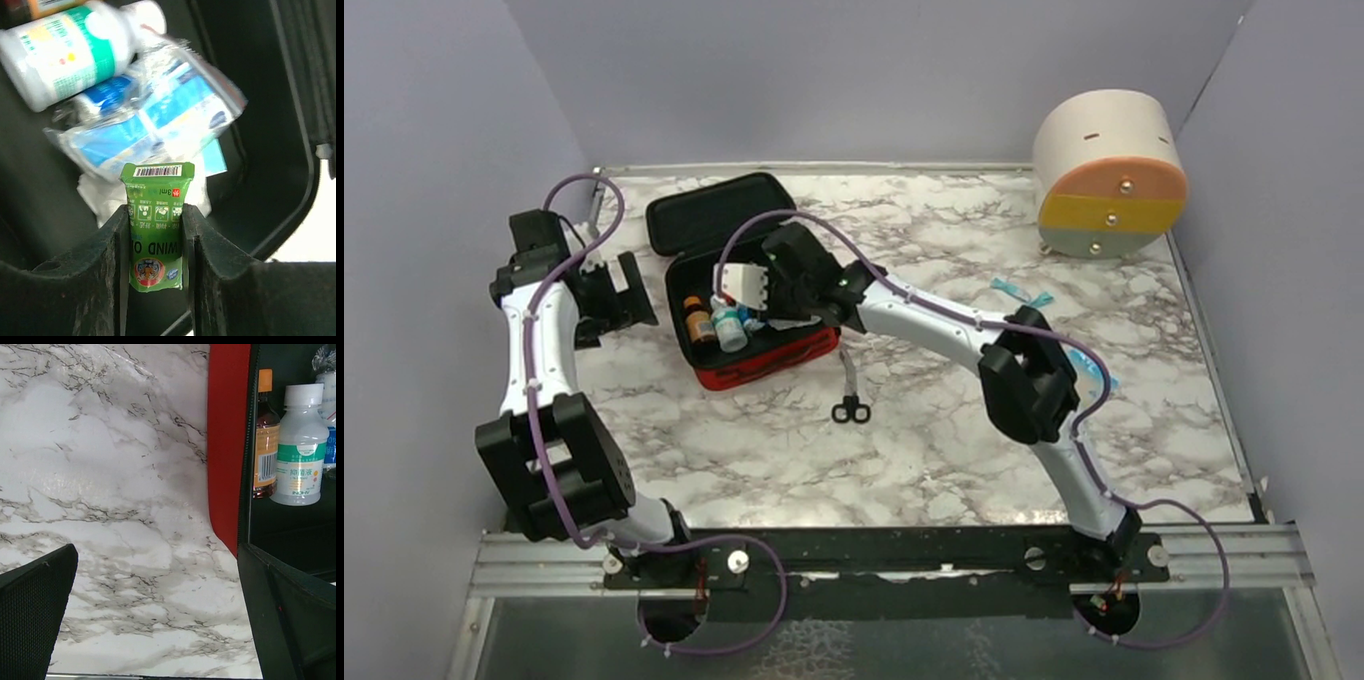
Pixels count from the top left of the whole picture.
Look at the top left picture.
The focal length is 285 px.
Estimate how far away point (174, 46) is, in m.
0.17
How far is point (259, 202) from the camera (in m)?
0.26
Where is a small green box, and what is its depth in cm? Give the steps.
Pixel: (156, 186)
Edge pixels: (157, 163), (160, 289)
Size in pixels = √((160 - 157)² + (289 - 163)²) = 126 px
Actual size ≈ 5.7 cm
Depth = focal length × actual size / size in pixels = 285 × 5.7 / 126 = 12.9 cm
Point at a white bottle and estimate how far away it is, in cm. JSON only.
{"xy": [68, 53], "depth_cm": 15.2}
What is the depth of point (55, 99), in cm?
16.2
